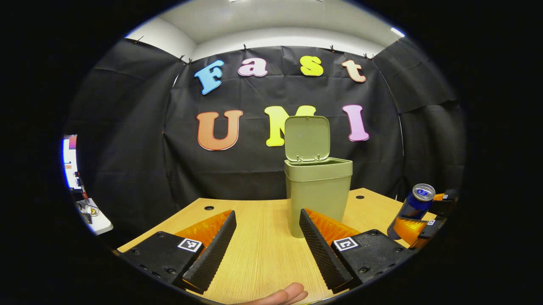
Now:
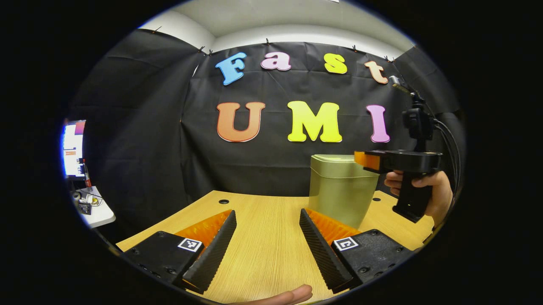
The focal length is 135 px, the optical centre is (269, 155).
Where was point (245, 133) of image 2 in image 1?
[225, 141]
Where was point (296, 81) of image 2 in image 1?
[273, 86]
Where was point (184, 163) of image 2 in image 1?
[169, 173]
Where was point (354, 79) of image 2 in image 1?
[331, 80]
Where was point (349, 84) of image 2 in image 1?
[325, 85]
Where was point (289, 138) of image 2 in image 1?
[267, 143]
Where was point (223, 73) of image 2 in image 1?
[201, 82]
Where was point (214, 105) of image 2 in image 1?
[193, 115]
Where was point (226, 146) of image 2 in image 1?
[207, 155]
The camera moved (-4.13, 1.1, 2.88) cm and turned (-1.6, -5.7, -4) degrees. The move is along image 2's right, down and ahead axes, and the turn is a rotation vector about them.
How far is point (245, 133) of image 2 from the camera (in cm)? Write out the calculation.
Match in image 1: (225, 141)
Lens distortion: small
Without the rotation = (225, 141) rotated by (1.6, 5.7, 4) degrees = (240, 135)
Disparity in x = 240 - 245 = -5 px, too small to triangulate
Estimated depth ≈ 77.1 cm
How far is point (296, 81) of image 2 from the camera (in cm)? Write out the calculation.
Match in image 1: (273, 86)
Lens distortion: too large to triangulate
Estimated depth ≈ 78.1 cm
